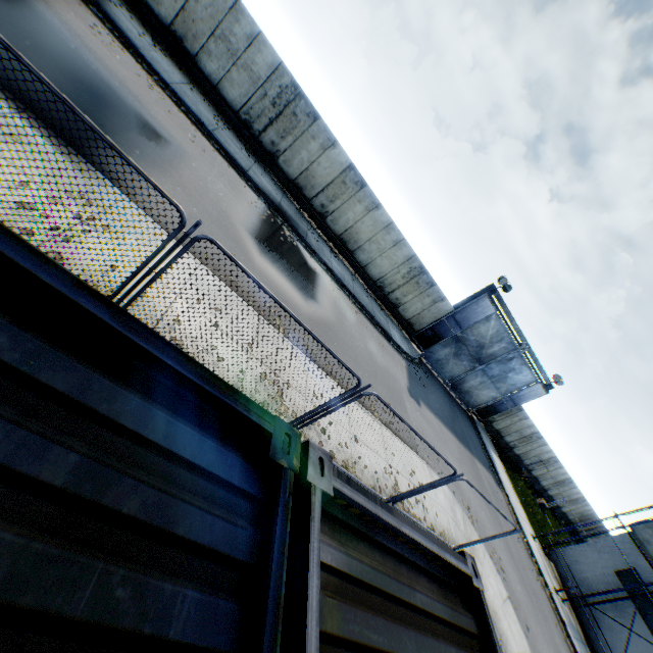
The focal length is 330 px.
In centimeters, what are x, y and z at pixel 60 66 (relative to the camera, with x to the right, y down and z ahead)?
(-611, -597, 750)

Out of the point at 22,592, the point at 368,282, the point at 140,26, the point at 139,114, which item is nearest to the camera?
the point at 22,592

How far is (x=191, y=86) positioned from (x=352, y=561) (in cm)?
1713

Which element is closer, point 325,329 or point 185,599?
point 185,599

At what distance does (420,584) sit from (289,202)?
628 inches

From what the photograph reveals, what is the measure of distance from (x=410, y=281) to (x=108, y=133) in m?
15.9

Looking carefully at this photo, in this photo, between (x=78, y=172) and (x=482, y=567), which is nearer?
(x=78, y=172)

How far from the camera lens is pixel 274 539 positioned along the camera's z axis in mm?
1556

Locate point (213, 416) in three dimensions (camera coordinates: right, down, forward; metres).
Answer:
(-0.62, 0.50, 1.81)

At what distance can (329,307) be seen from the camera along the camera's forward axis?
43.8 ft

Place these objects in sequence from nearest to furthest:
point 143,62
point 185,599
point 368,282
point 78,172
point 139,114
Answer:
point 185,599 → point 78,172 → point 139,114 → point 143,62 → point 368,282

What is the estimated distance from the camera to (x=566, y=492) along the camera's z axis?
34.9 meters

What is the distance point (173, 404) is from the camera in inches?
65.0

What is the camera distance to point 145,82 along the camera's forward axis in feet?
35.0

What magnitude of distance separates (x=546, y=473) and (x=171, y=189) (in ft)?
131

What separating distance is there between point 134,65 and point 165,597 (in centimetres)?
1454

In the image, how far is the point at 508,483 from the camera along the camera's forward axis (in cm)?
2345

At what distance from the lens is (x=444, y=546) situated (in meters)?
2.94

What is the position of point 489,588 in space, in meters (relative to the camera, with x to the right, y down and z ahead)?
(5.45, 8.76, 10.93)

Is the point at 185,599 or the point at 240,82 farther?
the point at 240,82

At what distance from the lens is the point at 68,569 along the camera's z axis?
102 cm

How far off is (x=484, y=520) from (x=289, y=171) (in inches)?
744

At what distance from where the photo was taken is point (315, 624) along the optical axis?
4.88ft
